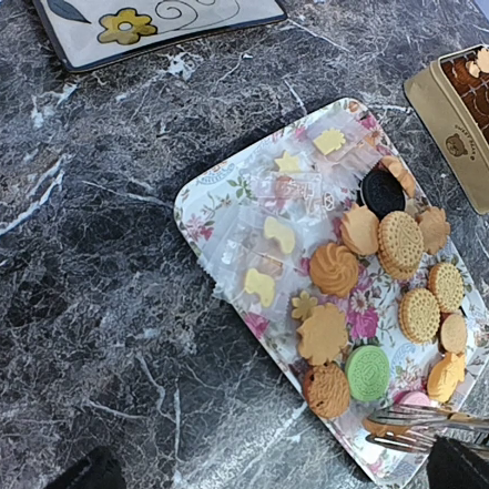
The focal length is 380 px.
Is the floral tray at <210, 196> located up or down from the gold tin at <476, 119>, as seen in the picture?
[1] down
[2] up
1
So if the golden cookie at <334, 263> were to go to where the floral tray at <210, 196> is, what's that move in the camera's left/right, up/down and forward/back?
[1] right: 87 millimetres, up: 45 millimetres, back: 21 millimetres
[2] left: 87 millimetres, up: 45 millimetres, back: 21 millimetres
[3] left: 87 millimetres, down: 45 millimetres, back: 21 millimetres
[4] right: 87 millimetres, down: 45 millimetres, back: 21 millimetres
2
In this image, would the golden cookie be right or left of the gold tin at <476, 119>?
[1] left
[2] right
1
